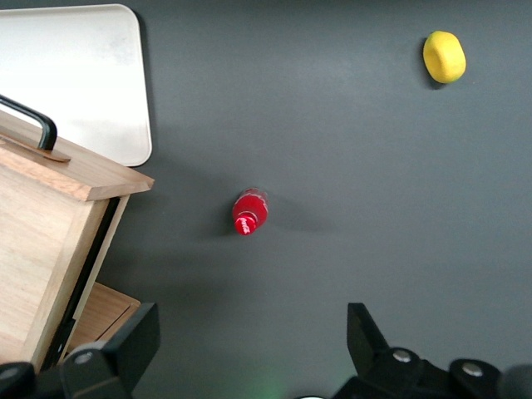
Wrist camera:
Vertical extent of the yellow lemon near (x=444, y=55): 5 cm
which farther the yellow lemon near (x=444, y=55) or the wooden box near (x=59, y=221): The yellow lemon
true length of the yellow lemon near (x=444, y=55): 9 cm
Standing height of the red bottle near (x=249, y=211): 19 cm
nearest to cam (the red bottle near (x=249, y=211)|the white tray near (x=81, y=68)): The red bottle
